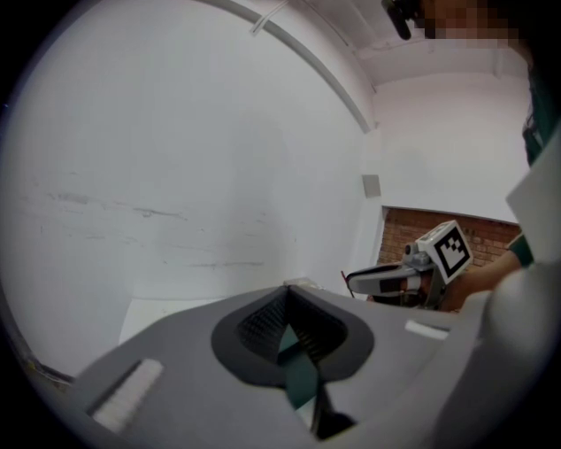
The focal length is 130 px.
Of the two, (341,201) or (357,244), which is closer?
(341,201)

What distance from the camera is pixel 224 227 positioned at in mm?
429

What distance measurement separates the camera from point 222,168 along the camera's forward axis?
395 mm

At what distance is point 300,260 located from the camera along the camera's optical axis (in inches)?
26.73

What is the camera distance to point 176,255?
0.34 metres

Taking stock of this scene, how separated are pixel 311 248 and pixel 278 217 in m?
0.29

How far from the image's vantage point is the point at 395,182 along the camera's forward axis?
927 millimetres

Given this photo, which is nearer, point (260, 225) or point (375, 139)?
point (260, 225)

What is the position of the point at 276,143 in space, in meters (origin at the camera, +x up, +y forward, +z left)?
(0.331, 0.498, 0.017)

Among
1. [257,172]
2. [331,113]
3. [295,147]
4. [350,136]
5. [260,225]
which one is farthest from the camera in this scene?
[350,136]

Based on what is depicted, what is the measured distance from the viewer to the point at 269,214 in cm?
52.9

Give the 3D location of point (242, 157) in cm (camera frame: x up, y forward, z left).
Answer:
(23.4, 42.6, 13.4)

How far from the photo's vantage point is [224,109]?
353 millimetres

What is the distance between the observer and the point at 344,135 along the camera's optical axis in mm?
800

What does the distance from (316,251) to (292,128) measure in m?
0.65

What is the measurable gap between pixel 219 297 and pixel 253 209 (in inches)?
13.99

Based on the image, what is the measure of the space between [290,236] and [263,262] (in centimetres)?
17.2
